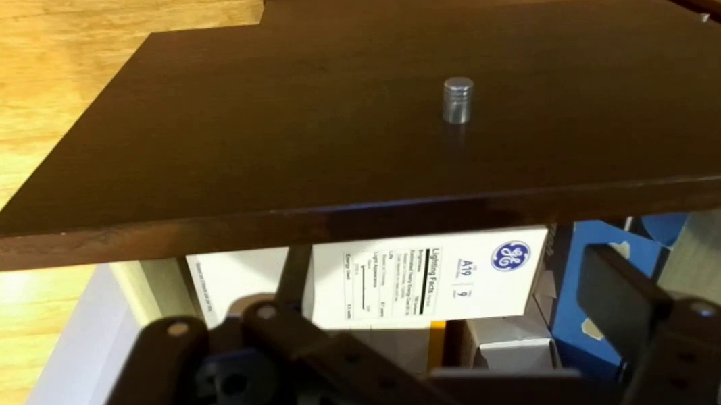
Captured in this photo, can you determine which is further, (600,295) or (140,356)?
(600,295)

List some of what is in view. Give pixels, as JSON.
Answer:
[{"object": "blue box", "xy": [572, 310]}, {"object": "white light-bulb box", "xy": [426, 277]}, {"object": "grey box", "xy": [512, 345]}, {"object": "knob", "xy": [457, 101]}]

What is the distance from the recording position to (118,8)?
1009 mm

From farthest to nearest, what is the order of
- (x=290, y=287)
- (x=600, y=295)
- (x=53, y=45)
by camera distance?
(x=53, y=45) → (x=600, y=295) → (x=290, y=287)

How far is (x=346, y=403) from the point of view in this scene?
84 millimetres

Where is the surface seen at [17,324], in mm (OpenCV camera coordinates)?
(-1062, 378, 1516)

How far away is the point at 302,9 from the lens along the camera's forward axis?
3.044 ft

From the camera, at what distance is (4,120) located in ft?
3.701

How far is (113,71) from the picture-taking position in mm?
1086

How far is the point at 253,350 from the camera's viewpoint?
0.110m

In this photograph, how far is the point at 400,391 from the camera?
83 millimetres

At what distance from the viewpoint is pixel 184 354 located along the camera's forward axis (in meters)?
0.099

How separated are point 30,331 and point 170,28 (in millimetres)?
1121

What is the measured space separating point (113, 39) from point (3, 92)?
29.0 centimetres

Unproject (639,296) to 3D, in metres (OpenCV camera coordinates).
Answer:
(0.072, 0.024, 0.128)

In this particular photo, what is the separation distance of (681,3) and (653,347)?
970 millimetres

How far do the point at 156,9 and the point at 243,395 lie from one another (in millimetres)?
1078

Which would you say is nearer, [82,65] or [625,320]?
[625,320]
